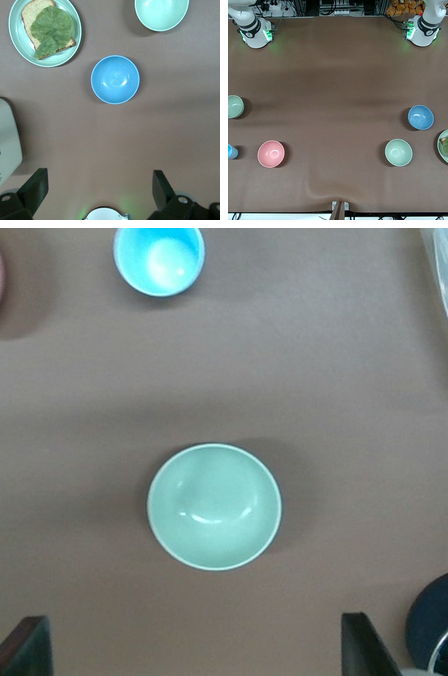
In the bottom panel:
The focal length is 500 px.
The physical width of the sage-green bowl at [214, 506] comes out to 142 millimetres.
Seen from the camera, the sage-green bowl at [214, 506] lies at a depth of 555 millimetres.
